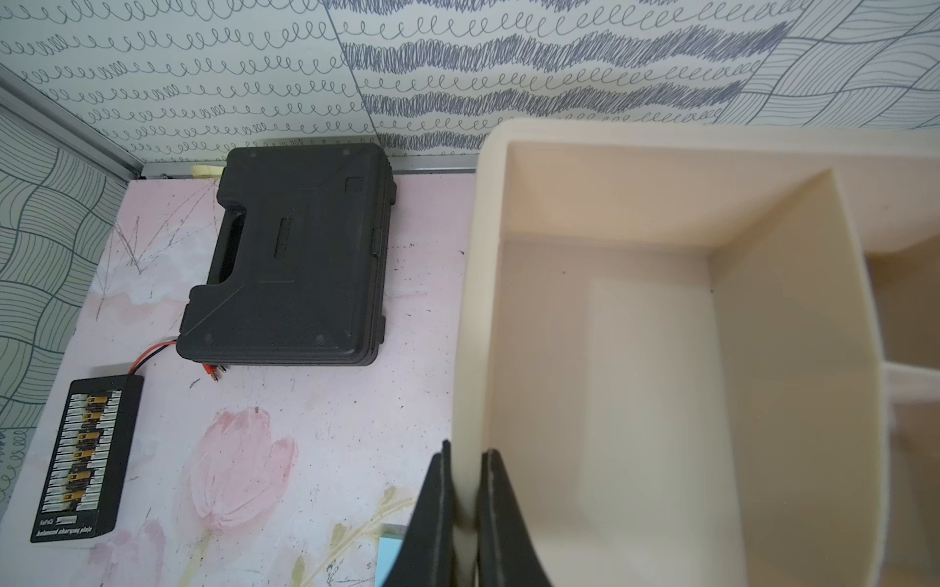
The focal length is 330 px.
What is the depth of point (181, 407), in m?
0.361
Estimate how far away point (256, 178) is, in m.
0.367
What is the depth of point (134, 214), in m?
0.442
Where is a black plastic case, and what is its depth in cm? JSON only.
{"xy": [285, 304], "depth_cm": 31.9}
